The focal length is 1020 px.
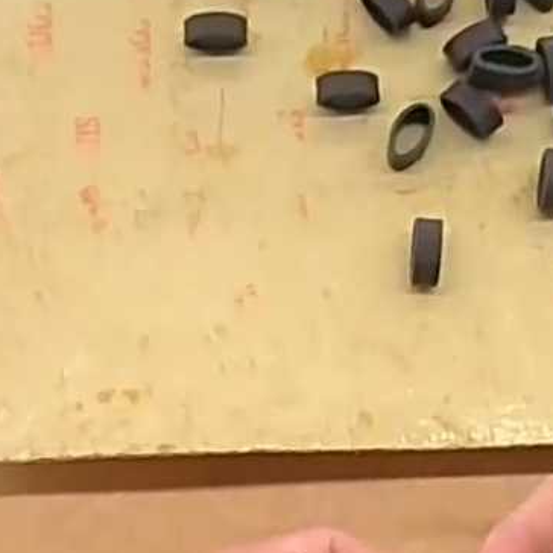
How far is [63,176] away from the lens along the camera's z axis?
0.362m

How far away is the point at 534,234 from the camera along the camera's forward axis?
0.352 m

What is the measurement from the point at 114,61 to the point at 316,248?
0.102 metres

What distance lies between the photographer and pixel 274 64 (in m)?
0.376

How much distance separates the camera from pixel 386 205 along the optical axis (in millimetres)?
358

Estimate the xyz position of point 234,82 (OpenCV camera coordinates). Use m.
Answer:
(-0.015, -0.069, 0.374)

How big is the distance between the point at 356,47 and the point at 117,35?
0.283 ft

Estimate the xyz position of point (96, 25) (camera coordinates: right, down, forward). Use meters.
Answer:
(-0.066, -0.091, 0.382)

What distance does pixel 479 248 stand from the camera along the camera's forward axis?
1.150ft

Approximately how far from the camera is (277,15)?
382 millimetres

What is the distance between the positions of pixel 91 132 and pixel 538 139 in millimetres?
157

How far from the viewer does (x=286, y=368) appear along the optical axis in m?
0.334

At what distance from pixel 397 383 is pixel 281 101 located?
0.111m

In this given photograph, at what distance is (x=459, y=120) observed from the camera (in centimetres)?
36.3

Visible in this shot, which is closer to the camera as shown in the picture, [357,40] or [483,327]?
[483,327]

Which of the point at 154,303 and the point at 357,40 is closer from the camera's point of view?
the point at 154,303

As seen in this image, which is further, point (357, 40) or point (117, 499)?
point (357, 40)

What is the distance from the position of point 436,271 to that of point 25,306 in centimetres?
13.8

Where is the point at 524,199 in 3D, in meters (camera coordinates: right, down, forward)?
(0.085, -0.026, 0.356)

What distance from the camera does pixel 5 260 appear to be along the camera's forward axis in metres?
0.350

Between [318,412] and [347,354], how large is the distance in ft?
0.074
